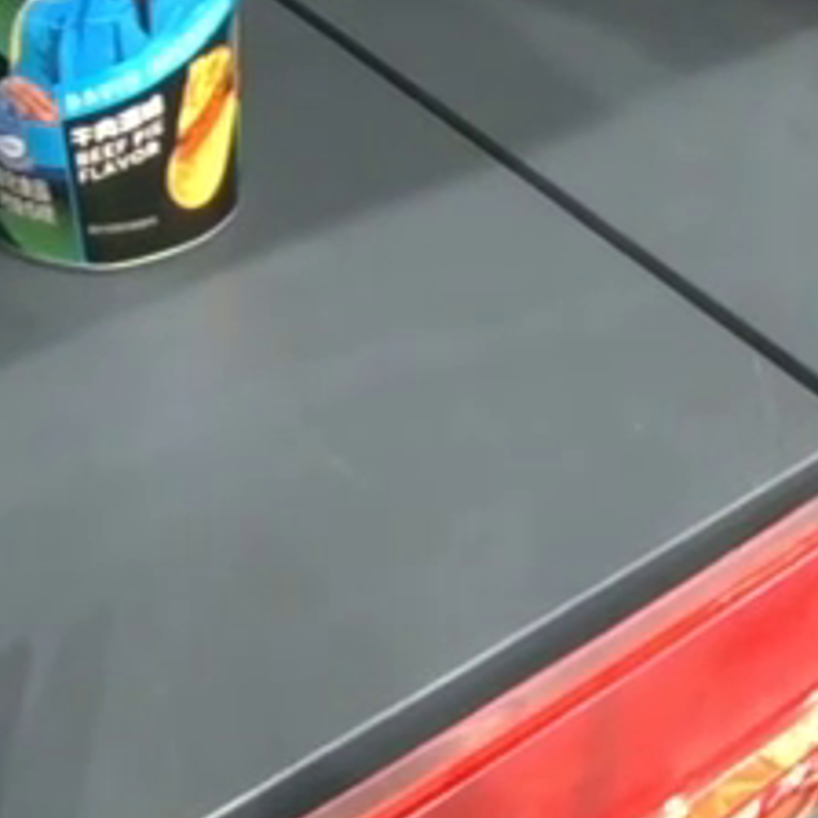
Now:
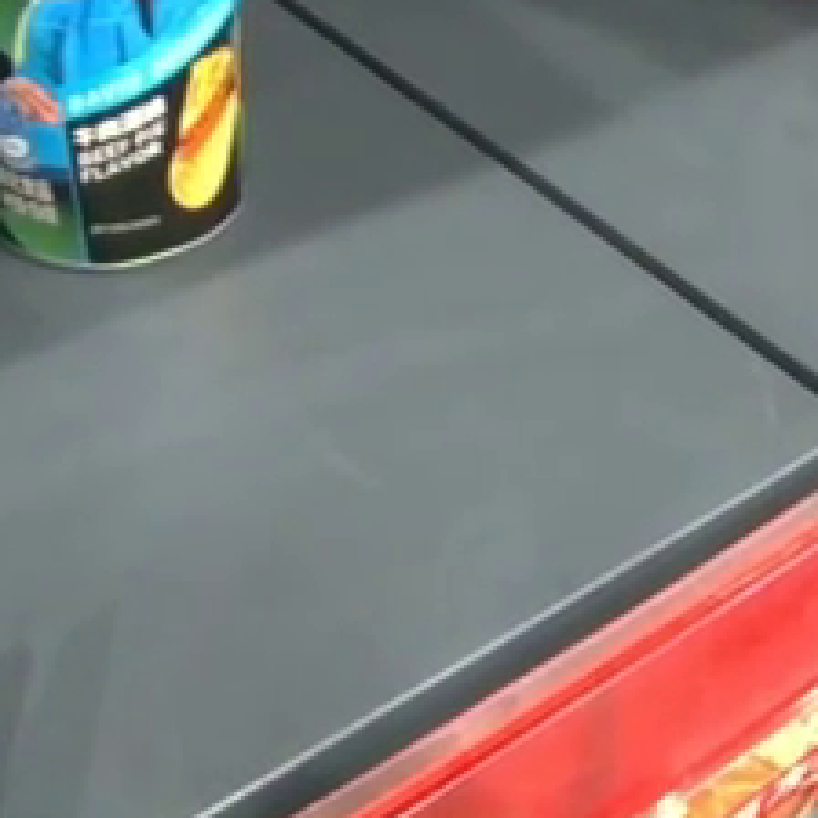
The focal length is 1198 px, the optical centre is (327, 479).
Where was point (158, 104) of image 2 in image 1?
[156, 103]
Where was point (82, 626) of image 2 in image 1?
[79, 631]
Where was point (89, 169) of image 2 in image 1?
[86, 169]
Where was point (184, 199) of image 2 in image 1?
[182, 198]
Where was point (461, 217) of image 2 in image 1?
[462, 216]
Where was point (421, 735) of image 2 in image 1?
[427, 739]
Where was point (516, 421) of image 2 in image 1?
[517, 423]
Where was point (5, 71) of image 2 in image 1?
[1, 70]
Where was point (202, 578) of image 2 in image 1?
[201, 582]
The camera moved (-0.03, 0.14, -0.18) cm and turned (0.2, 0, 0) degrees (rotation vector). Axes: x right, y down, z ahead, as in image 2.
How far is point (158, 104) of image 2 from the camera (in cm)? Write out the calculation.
Same point in image 1: (156, 103)
Lens distortion: small
Without the rotation = (156, 103) rotated by (-0.2, 0, 0) degrees = (156, 108)
Shift in y = 108 - 104 = 4 px, too small to triangulate
Depth by eye ≈ 25.5 cm
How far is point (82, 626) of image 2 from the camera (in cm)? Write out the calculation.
Same point in image 1: (79, 631)
Lens distortion: small
Without the rotation = (79, 631) rotated by (-0.2, 0, 0) degrees = (79, 635)
Shift in y = 635 - 626 = 9 px, too small to triangulate
Depth by eye ≈ 21.2 cm
